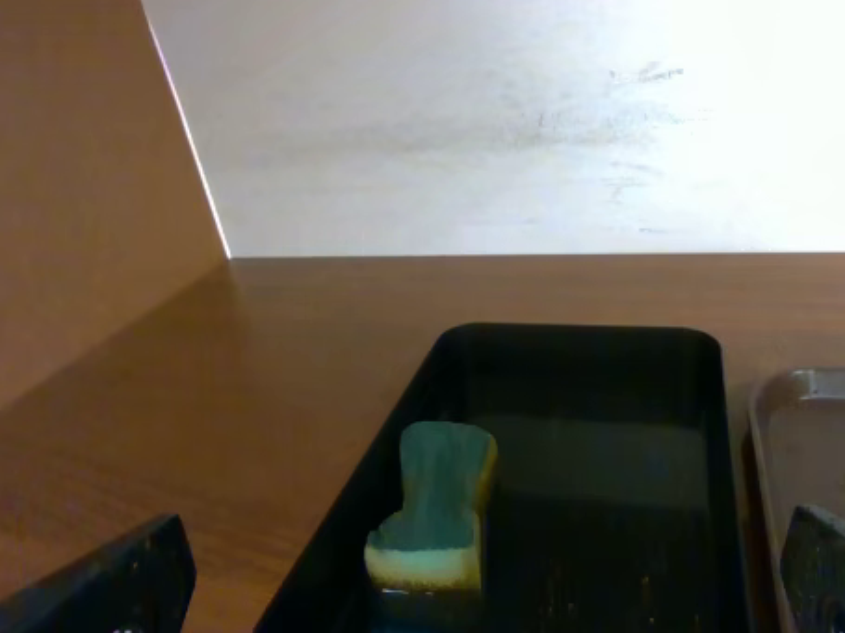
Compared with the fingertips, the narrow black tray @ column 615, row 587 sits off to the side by 5.8 cm to the right.
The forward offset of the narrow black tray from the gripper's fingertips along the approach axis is 13.0 cm.
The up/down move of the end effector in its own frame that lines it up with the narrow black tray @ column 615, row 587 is 16.1 cm down.
